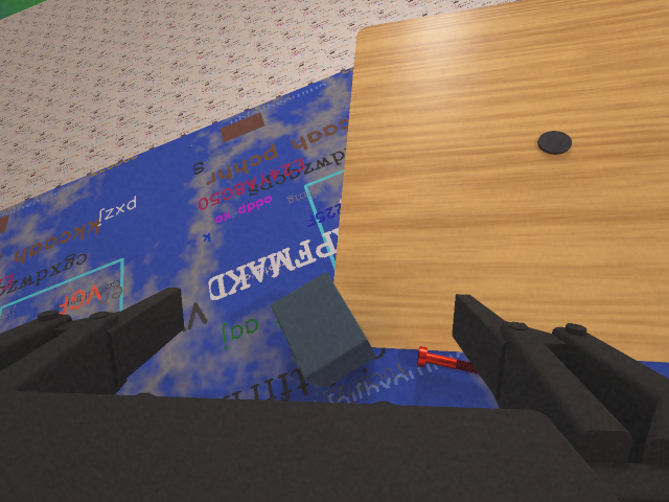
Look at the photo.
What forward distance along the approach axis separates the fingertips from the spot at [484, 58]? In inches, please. 6.5 inches
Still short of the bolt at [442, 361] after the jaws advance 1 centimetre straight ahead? Yes
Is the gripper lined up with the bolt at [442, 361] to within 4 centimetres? No
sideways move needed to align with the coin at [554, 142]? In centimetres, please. 14.0 centimetres to the right
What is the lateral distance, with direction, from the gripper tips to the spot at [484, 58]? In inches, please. 4.6 inches to the right
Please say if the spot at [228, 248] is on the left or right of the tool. Left
